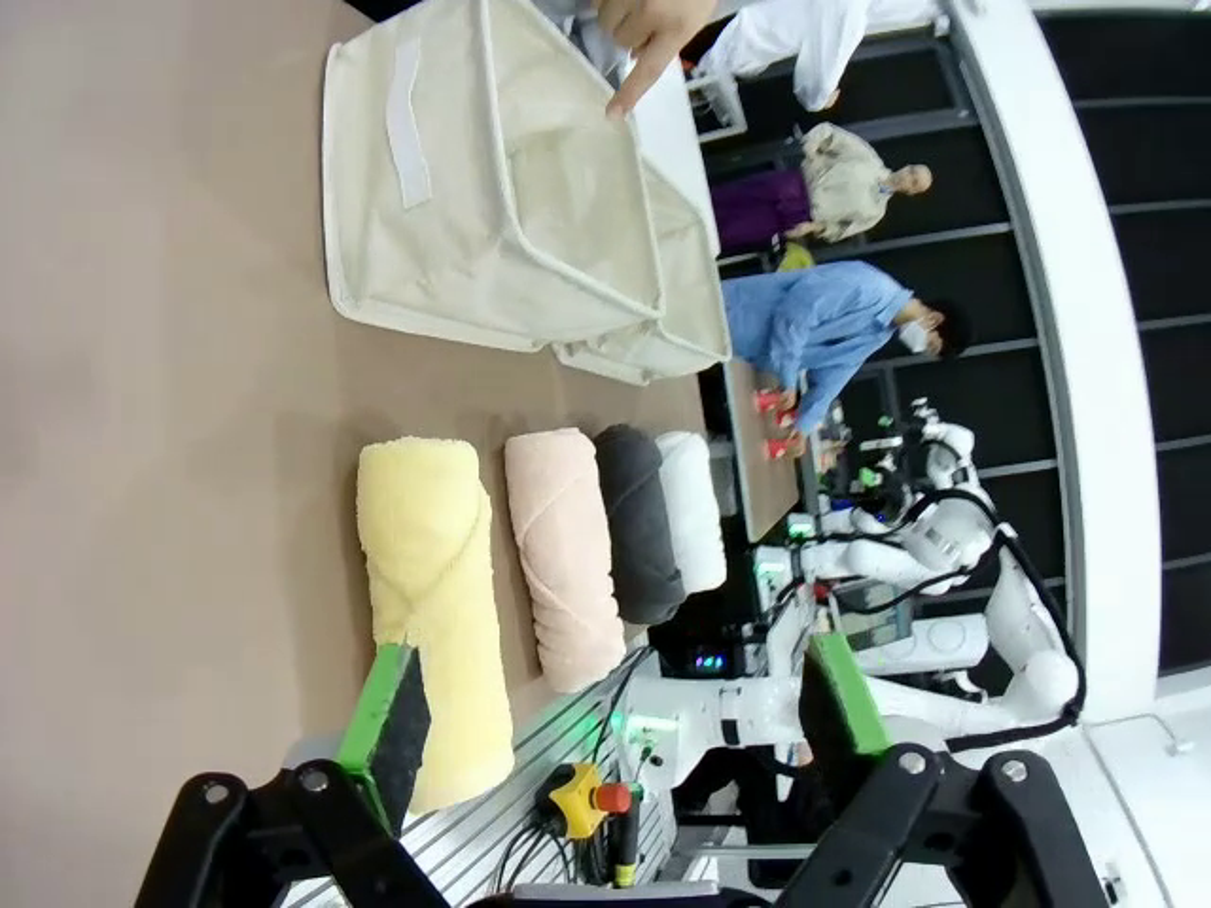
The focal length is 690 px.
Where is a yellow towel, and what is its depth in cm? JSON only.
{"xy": [422, 500], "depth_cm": 37.4}
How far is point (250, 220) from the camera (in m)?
0.343
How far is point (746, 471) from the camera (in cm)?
210.0
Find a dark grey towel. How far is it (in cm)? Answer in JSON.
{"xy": [649, 591], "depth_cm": 69.6}
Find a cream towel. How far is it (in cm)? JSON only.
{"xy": [561, 528], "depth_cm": 54.2}
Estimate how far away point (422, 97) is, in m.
0.369
